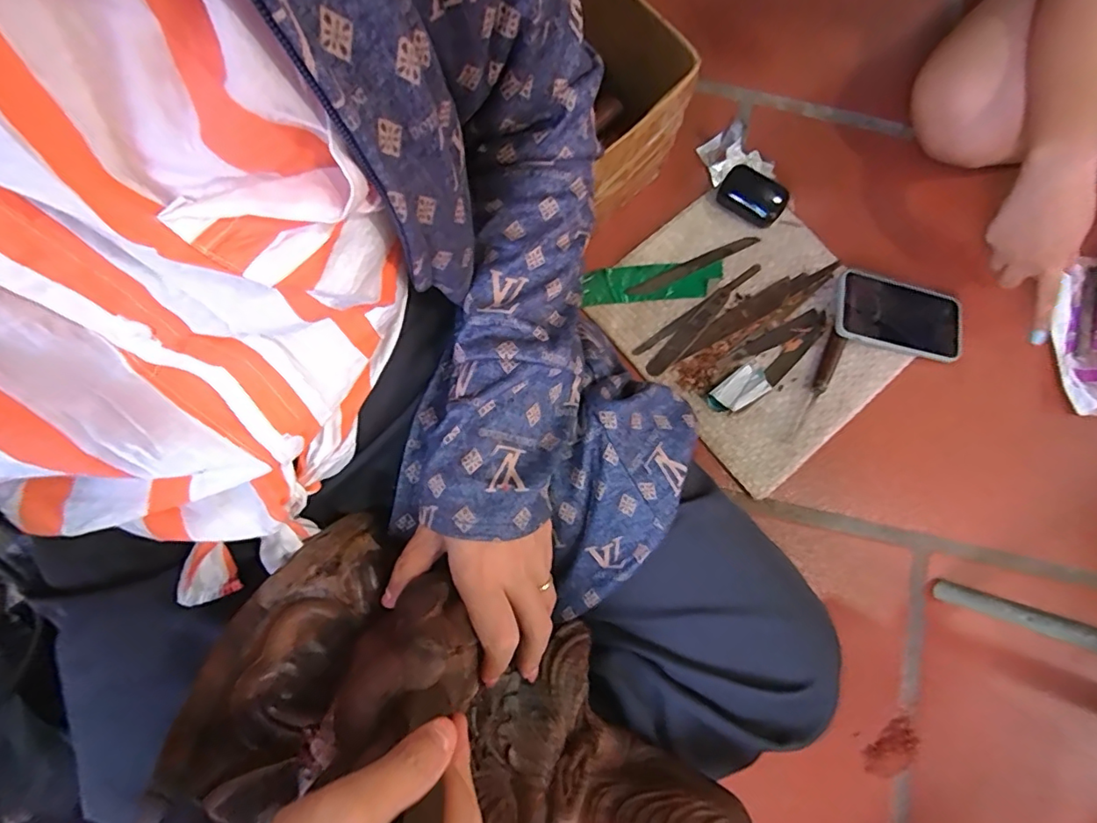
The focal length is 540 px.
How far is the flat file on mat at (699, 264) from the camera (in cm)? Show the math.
Edges: (631, 294), (753, 237)
Actual size across the line of sight: about 15.7 cm
Size in the image = sqrt((753 - 631)^2 + (294 - 237)^2) = 135 px
Distance from the camera = focal length * actual size / size in the image = 540 * 15.7 / 135 = 62.8 cm
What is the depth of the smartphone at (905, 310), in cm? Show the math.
Edges: (836, 300), (961, 332)
Actual size across the line of sight: about 14.8 cm
Size in the image = sqrt((961 - 836)^2 + (332 - 300)^2) = 129 px
Distance from the camera = focal length * actual size / size in the image = 540 * 14.8 / 129 = 62.0 cm
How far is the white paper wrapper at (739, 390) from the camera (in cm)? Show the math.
Edges: (710, 405), (764, 370)
Actual size across the line of sight: about 7.2 cm
Size in the image = sqrt((764 - 710)^2 + (405 - 370)^2) = 64 px
Distance from the camera = focal length * actual size / size in the image = 540 * 7.2 / 64 = 60.8 cm
